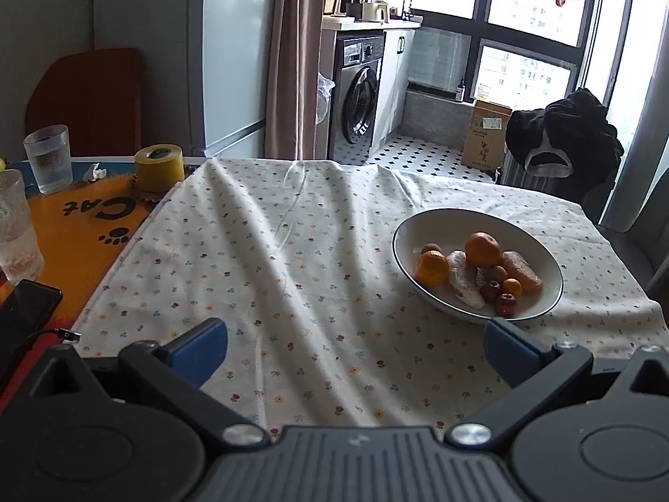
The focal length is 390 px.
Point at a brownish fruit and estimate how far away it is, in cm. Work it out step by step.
Location: (482, 250)
Edges: (478, 266), (487, 233)
Apparent span = √((487 - 478)² + (266 - 233)²) = 34 px
Real span ≈ 4.0 cm
Distance = focal length × real span / apparent span = 390 × 4.0 / 34 = 45.9 cm
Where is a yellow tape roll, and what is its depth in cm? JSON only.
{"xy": [159, 165], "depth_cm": 53.7}
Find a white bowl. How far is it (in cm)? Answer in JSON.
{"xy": [447, 227], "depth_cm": 50.6}
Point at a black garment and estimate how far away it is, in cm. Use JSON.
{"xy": [576, 125], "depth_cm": 118.2}
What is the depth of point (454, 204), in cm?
61.6
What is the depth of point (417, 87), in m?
2.959
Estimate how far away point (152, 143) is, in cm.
109.9
